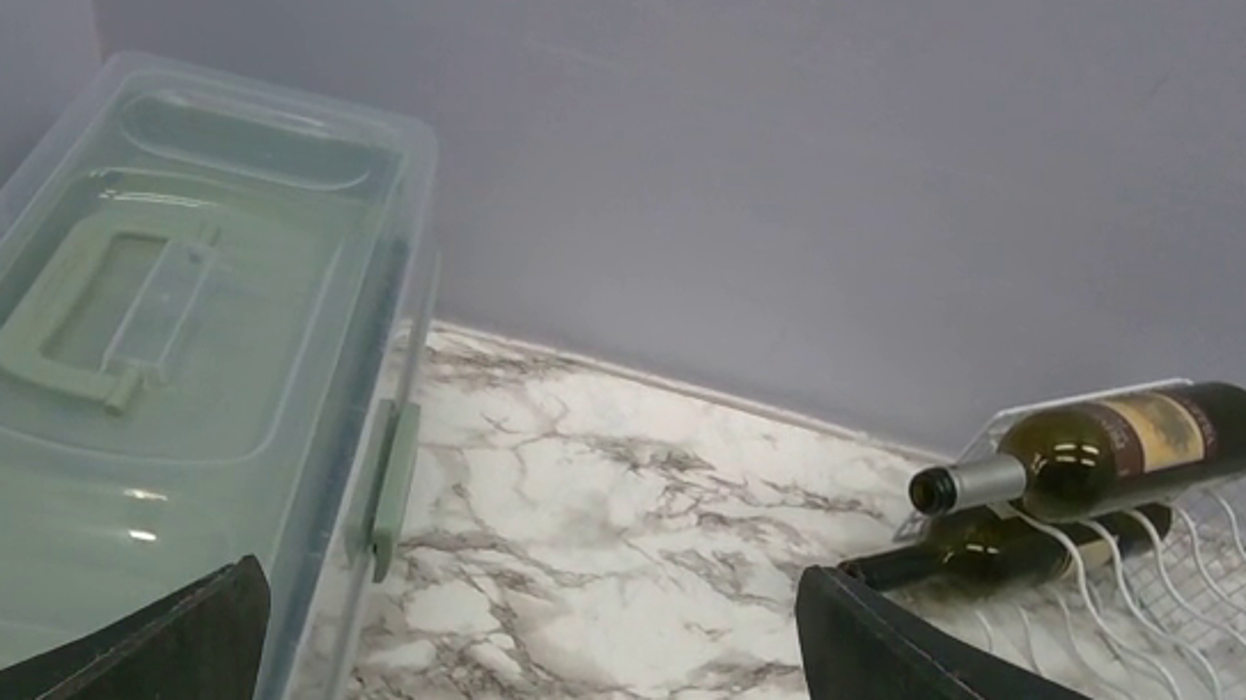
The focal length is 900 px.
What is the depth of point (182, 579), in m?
0.314
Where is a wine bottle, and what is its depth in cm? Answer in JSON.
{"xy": [1086, 460], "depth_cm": 54.9}
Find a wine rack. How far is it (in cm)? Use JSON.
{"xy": [1178, 634], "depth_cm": 71.0}
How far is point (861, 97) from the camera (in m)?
0.569
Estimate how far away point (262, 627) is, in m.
0.150
